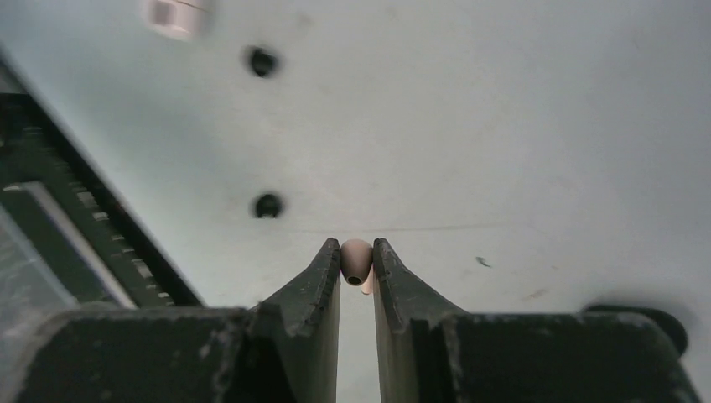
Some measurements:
Q: Which is at a greater distance from the camera, the surface at 644,79 or the surface at 568,279?
A: surface at 568,279
Q: quick q: the surface at 442,70 under 10 centimeters from the cam? Write 1 for yes and 0 for no.
A: 0
Q: Does the gap between the lens and the surface at 461,285 exceed 59 centimeters? Write 1 for yes and 0 for no.
A: 0
Q: Along the viewing direction, how far away is the surface at 168,37? [centimetres] No need to be exact. Number only.
A: 32
